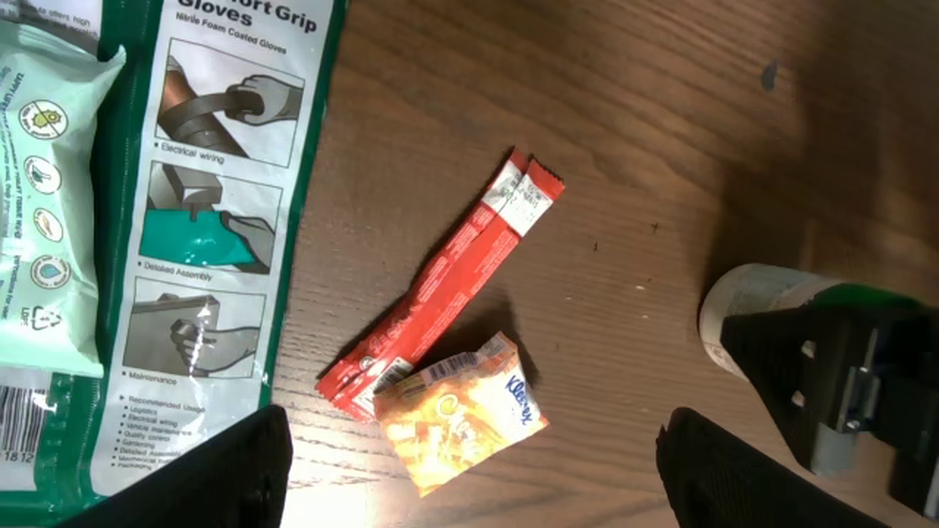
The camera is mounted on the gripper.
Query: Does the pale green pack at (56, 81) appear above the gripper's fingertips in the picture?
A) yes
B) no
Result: A
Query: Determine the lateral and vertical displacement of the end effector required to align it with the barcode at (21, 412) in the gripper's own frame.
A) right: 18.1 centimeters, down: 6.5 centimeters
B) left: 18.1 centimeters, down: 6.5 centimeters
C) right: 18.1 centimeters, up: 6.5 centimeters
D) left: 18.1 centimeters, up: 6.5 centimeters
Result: B
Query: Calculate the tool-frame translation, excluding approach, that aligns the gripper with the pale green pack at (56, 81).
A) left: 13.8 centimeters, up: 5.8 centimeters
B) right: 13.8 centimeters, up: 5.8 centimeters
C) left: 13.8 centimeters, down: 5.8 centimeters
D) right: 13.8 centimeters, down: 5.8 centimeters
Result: A
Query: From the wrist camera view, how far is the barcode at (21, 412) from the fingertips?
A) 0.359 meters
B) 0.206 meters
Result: B
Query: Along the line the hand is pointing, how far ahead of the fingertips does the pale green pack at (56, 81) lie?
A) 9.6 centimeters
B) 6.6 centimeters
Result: A
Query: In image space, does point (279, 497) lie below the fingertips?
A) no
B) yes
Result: B
